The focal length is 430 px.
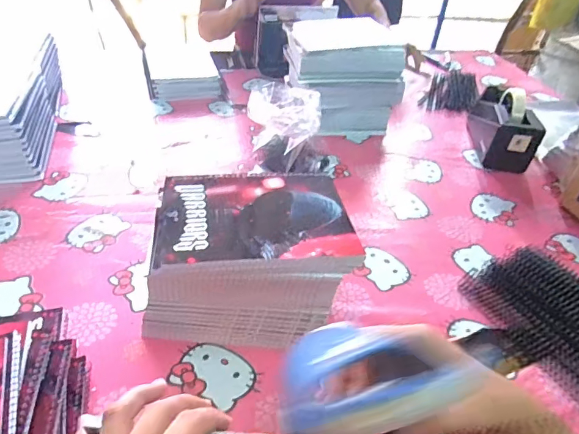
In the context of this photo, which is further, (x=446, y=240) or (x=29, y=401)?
(x=446, y=240)

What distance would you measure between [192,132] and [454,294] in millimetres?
561

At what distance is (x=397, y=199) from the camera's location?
752 millimetres

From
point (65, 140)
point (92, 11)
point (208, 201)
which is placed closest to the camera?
point (208, 201)

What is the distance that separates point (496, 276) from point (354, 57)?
0.472 meters

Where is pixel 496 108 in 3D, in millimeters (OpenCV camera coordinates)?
(391, -207, 866)

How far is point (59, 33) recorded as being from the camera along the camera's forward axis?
1.617 m

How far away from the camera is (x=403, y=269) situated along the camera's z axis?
2.043ft

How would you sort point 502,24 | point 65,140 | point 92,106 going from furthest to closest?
point 502,24 → point 92,106 → point 65,140

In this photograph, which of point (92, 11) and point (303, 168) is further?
point (92, 11)

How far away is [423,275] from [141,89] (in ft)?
2.622

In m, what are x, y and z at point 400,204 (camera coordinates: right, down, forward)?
(0.184, -0.020, 0.744)

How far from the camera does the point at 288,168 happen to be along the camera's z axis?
72.1cm

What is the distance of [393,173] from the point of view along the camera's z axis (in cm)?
81.3

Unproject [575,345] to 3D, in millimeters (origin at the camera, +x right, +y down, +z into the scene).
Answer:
(322, 146, 521)

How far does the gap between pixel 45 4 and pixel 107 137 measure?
3.686 ft

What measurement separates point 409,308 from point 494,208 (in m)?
0.301

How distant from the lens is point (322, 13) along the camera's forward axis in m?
1.108

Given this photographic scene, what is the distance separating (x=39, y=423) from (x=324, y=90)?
28.59 inches

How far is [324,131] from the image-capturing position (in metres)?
0.905

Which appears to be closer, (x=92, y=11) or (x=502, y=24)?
(x=92, y=11)

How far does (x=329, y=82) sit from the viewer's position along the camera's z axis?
2.803ft

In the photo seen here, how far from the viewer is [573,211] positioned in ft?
2.487
